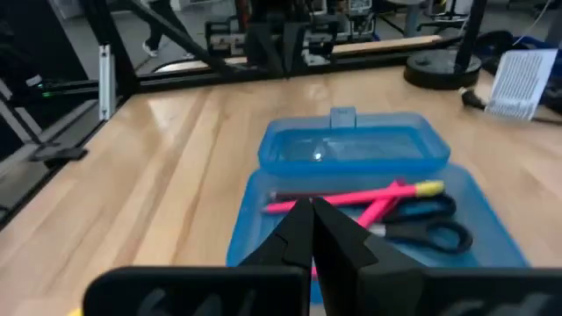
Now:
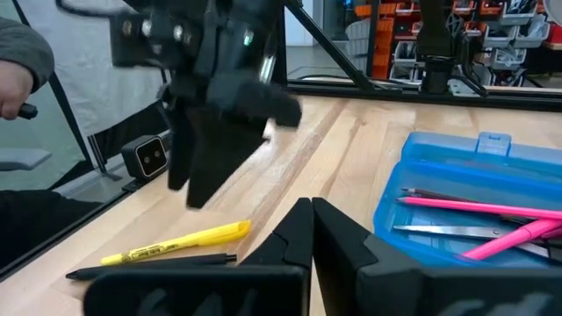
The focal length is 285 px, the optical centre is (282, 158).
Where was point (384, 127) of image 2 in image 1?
[247, 116]
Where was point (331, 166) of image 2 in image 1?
[194, 183]
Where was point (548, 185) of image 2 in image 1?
[380, 162]
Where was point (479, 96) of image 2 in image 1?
[330, 62]
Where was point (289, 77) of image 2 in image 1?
[139, 73]
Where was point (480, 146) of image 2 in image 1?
[333, 122]
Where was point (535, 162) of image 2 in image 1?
[376, 129]
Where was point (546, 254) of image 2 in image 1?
[384, 232]
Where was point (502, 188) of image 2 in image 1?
[348, 172]
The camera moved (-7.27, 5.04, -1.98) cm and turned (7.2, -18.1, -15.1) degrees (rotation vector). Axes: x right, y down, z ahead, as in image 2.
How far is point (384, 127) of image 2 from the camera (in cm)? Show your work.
In image 1: (247, 116)
Lens distortion: small
Corrected for the turn = (247, 116) rotated by (-7.2, 18.1, 15.1) degrees = (344, 156)
Parallax in x = 344 - 384 = -40 px
Pixels from centre = 344 - 282 = 62 px
Depth = (focal length * move right - pixels from centre * move ahead) / parallax = (285 * (-7.27) - 62 * (-1.98)) / (-40) = (-2071.95 - (-122.76)) / (-40) = -1949.19 / (-40) = 48.7 cm
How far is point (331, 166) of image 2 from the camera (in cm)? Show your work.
In image 1: (194, 183)
Lens distortion: small
Corrected for the turn = (194, 183) rotated by (-7.2, 18.1, 15.1) degrees = (277, 206)
Parallax in x = 277 - 331 = -54 px
Pixels from centre = 277 - 282 = -5 px
Depth = (focal length * move right - pixels from centre * move ahead) / parallax = (285 * (-7.27) - (-5) * (-1.98)) / (-54) = (-2071.95 - 9.9) / (-54) = -2081.85 / (-54) = 38.6 cm
